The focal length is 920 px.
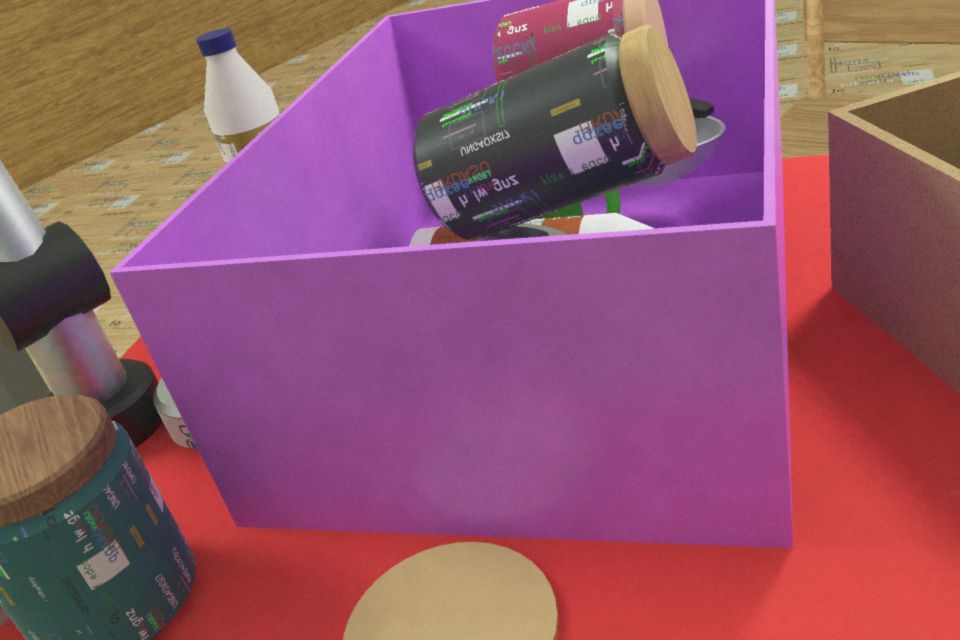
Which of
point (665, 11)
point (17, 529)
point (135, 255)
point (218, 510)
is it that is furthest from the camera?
point (665, 11)

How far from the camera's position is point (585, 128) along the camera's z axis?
0.45 metres

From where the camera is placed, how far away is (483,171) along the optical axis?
18.84 inches

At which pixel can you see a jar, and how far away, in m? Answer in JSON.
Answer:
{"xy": [555, 135], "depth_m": 0.458}

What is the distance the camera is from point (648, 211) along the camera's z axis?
2.383 feet

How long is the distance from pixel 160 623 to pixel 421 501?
14.3 centimetres

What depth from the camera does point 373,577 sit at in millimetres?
467

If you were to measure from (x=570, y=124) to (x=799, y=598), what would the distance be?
24.4 cm

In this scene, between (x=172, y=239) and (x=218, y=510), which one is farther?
(x=218, y=510)

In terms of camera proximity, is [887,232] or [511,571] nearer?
[511,571]

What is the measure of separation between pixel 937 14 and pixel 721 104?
969mm

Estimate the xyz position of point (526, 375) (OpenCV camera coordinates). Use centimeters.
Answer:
(2.1, 2.5, 40.6)

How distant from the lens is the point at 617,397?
400 millimetres

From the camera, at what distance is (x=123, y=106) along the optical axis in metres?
4.02

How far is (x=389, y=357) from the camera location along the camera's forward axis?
420 millimetres

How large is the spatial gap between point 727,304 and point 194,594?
316 millimetres

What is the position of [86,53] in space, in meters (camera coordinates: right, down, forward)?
(-1.652, -1.119, 3.856)

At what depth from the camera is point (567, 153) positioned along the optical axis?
0.46 m
